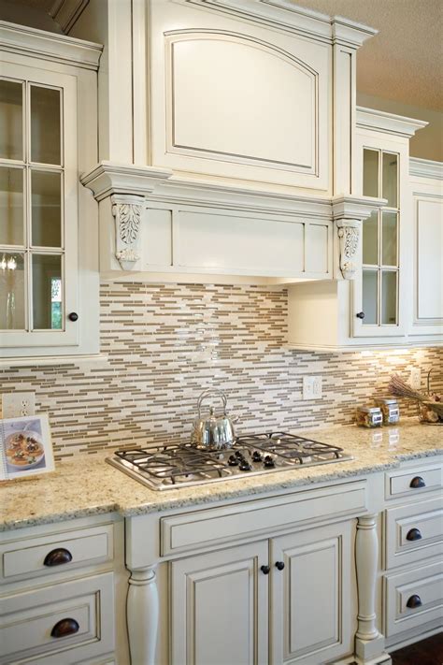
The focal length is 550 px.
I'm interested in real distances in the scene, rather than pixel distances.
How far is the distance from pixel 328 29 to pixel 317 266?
1040 millimetres

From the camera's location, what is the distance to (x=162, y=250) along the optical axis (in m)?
2.05

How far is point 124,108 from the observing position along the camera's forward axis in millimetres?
1989

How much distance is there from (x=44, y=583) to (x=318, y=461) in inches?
42.7

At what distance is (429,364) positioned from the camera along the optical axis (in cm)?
346

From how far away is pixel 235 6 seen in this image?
2.21 m

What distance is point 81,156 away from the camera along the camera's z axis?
2.02 m

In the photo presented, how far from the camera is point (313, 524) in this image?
207 cm

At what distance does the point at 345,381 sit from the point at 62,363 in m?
1.63

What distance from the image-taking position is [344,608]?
2170 mm

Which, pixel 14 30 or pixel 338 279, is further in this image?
pixel 338 279

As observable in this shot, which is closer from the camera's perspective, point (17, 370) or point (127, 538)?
point (127, 538)

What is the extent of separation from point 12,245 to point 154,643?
1383mm

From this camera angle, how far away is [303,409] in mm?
2848

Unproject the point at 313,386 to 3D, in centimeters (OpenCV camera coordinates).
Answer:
(48, 28, 287)

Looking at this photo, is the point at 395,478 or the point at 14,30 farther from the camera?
the point at 395,478

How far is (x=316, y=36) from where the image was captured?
2410 mm

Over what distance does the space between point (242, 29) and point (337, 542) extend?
2075 mm

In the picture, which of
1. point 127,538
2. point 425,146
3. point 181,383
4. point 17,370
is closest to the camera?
point 127,538

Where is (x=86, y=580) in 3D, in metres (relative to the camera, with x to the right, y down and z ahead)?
(-0.41, 0.75, 1.68)

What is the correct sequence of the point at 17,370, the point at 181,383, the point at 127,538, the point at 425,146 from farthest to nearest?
the point at 425,146 → the point at 181,383 → the point at 17,370 → the point at 127,538

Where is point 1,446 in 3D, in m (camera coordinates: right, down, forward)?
(-0.76, 0.39, 1.91)

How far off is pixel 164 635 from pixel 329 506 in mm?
738
